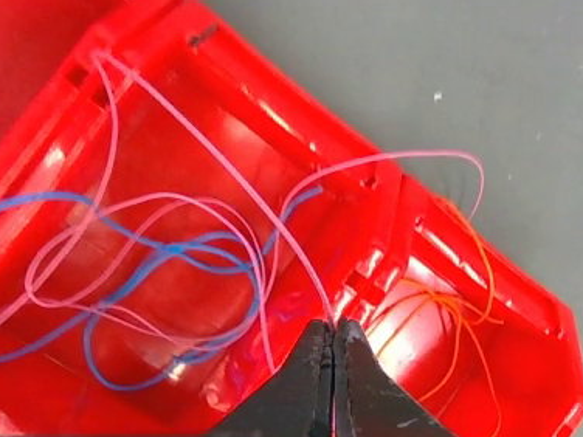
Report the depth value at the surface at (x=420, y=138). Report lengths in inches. Its depth is about 12.4 inches.
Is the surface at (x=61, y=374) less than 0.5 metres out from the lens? yes
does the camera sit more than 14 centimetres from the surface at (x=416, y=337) yes
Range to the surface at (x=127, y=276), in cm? It's 28.8 centimetres away.
